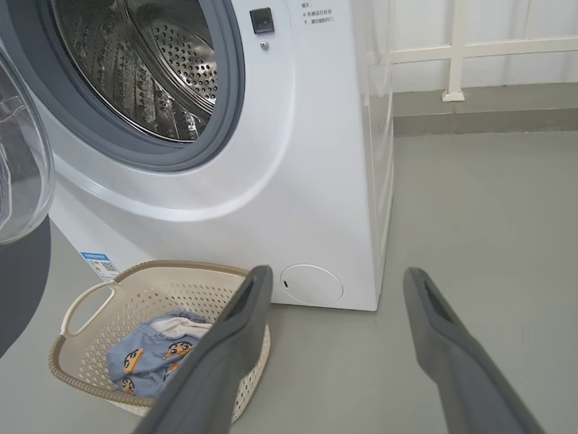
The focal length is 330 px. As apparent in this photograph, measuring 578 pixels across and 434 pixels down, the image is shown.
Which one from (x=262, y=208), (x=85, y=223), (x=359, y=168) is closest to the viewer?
(x=359, y=168)

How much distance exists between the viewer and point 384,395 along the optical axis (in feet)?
1.437

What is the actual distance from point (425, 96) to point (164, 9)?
0.767 metres

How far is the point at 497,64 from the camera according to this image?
943 mm

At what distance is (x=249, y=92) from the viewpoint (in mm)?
372

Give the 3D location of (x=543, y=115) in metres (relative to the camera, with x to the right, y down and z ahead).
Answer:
(0.687, -0.275, 0.826)

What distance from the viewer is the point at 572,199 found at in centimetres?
63.2

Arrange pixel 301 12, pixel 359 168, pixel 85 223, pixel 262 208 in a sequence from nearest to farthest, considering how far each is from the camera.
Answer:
pixel 301 12, pixel 359 168, pixel 262 208, pixel 85 223

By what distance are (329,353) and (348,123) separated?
1.141 feet

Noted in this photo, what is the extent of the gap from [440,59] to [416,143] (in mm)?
251

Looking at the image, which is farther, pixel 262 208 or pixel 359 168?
pixel 262 208

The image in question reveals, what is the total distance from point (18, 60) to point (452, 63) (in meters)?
0.973

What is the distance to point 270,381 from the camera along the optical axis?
0.500 metres

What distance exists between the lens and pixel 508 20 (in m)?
0.851

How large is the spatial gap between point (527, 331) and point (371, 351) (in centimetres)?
23.3

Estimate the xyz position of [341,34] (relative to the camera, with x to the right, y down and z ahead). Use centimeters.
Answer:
(4.6, -16.1, 29.1)

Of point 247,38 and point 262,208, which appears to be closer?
point 247,38

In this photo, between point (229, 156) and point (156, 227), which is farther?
point (156, 227)

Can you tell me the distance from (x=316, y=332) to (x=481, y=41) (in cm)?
93.3

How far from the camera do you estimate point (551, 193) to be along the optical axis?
66.0 cm

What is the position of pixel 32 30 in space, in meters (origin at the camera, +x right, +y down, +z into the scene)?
(-0.309, -0.225, 0.424)

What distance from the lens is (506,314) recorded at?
479 mm

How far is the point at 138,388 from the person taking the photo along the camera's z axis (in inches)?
18.49
